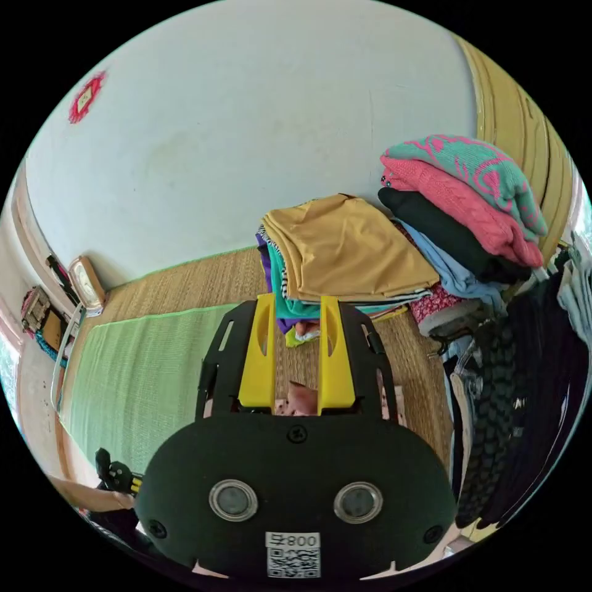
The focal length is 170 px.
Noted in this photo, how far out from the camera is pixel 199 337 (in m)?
0.420

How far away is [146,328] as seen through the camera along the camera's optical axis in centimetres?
46.7

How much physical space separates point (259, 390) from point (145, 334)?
2.137 ft

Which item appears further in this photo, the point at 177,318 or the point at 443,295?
the point at 177,318

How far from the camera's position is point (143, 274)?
661 mm

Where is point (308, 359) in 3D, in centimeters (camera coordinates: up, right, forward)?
(-12.5, 2.1, 36.1)

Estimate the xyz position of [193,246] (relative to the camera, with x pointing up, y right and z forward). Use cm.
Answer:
(21.7, -42.1, 60.2)

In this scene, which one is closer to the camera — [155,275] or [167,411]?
[167,411]

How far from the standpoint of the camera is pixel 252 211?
1.728ft

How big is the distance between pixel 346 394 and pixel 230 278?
0.547m

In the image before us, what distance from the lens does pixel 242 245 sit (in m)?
0.628

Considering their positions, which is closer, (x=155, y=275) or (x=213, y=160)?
(x=213, y=160)

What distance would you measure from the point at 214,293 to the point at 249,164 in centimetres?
40.9

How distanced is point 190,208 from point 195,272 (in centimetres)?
23.9

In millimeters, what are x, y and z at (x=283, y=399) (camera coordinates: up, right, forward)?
(-195, -29, 309)

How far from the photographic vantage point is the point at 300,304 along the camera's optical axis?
0.833ft

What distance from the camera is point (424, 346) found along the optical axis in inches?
13.21

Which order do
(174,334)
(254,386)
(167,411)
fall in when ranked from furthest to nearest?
1. (174,334)
2. (167,411)
3. (254,386)

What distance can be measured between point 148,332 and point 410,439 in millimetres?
692

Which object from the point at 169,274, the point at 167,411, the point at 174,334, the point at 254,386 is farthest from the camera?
the point at 169,274

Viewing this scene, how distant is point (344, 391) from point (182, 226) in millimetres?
717

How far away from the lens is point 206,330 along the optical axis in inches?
16.98

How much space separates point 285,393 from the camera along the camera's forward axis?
0.324 m
